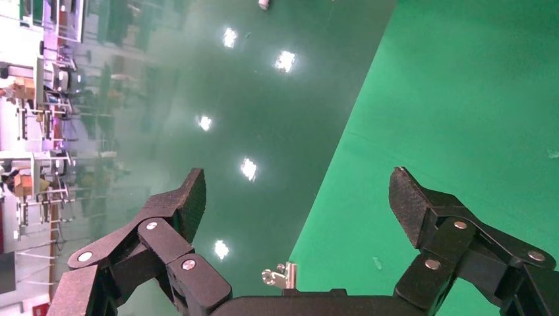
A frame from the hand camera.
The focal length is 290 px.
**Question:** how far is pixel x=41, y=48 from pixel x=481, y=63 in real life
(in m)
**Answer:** 3.90

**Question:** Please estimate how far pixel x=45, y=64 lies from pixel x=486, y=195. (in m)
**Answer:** 3.91

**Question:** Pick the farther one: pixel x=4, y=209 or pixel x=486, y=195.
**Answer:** pixel x=4, y=209

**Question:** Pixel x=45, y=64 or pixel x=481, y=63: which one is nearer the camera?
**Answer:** pixel x=481, y=63

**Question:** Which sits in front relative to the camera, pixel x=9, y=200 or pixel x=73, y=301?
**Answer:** pixel x=73, y=301

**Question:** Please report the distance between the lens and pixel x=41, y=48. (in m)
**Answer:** 2.92

